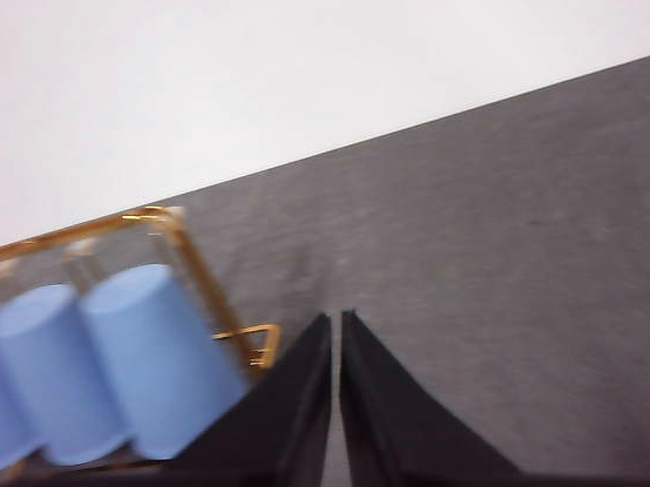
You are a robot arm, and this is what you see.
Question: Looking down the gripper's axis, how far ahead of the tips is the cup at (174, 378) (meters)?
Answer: 0.166

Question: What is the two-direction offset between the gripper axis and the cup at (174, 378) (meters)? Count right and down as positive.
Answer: -0.100, 0.150

